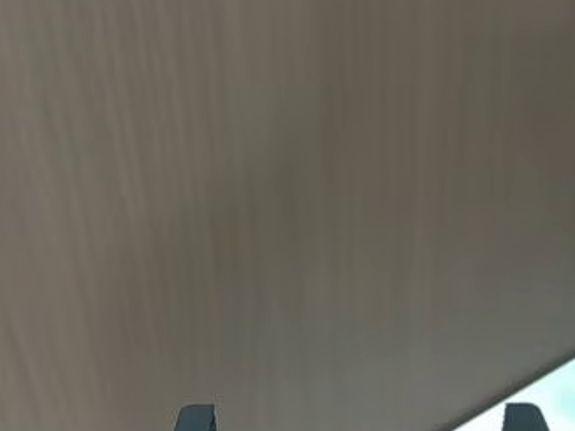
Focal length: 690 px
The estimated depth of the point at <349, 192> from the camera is 14.7 inches.
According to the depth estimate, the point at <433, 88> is 15.2 inches from the camera.
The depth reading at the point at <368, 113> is 14.3 inches.
